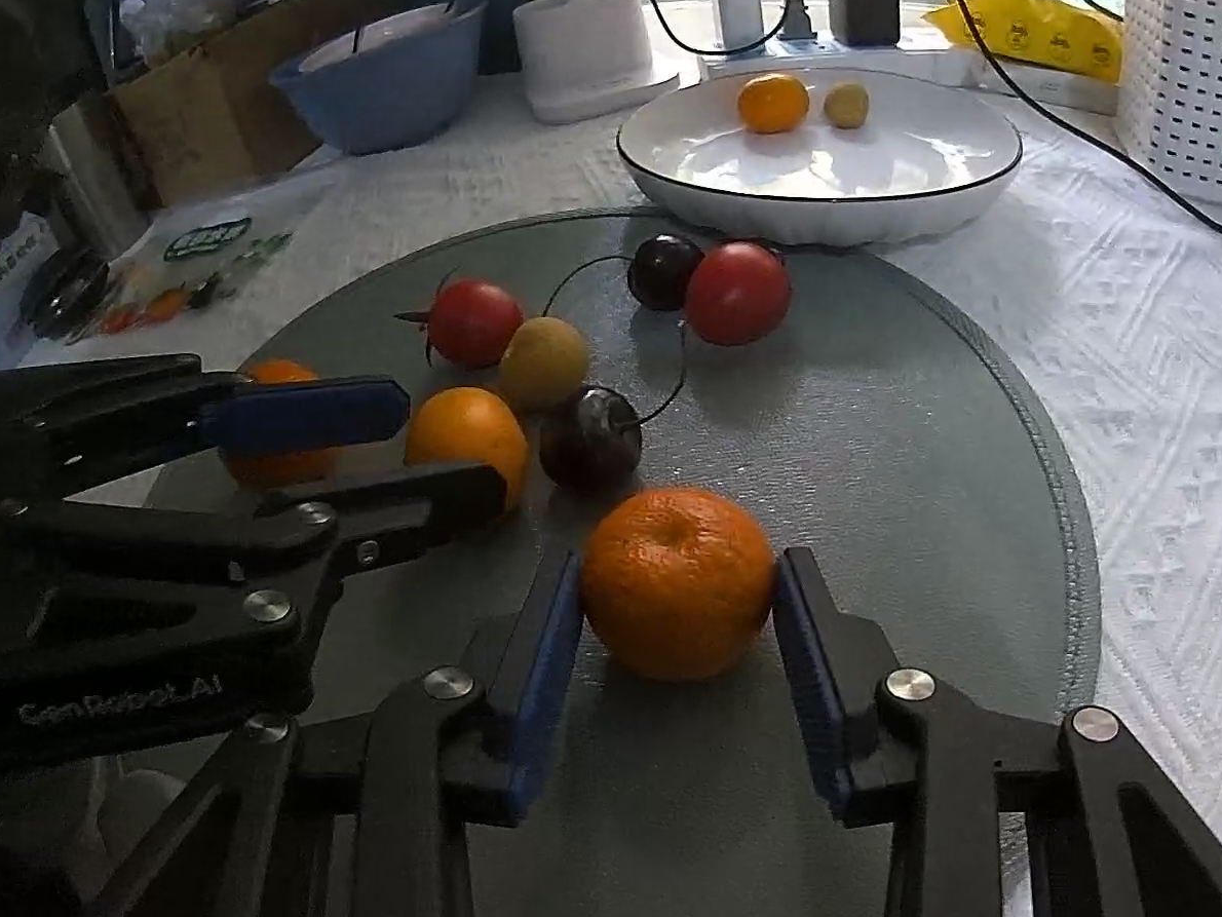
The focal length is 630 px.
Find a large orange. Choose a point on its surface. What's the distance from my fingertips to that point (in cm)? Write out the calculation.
Where the fingertips would meet: at (679, 573), depth ≈ 12.9 cm
Large orange: at (676, 568), depth ≈ 10.8 cm
Forward = object depth - fingertip depth = 10.8 - 12.9 = -2.1 cm
Right of the fingertips ≈ -0.1 cm
Down from the fingertips ≈ -0.7 cm
Total distance = √(forward² + right² + down²) = √((-2.1)² + (-0.1)² + (-0.7)²) = 2.2 cm
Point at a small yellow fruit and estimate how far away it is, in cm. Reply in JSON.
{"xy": [544, 364], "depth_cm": 17.7}
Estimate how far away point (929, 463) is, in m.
0.154
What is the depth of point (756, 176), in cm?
26.9
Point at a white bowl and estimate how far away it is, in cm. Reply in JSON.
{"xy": [932, 155], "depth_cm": 26.4}
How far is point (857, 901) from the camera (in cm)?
8.6
